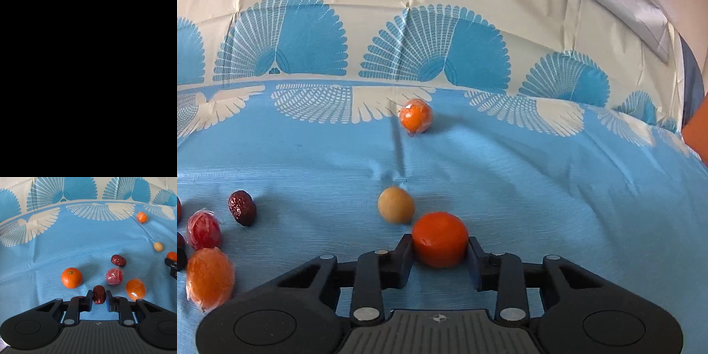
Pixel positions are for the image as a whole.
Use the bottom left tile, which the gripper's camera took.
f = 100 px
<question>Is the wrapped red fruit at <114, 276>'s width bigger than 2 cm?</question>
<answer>yes</answer>
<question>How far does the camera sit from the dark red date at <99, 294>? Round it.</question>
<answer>14 cm</answer>
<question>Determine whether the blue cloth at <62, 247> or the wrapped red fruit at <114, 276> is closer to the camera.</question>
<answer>the wrapped red fruit</answer>
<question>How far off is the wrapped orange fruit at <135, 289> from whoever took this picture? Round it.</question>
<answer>16 cm</answer>
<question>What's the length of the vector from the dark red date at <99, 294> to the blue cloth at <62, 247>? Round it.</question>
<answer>15 cm</answer>
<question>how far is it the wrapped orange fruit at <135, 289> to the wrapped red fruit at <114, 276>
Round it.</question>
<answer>4 cm</answer>
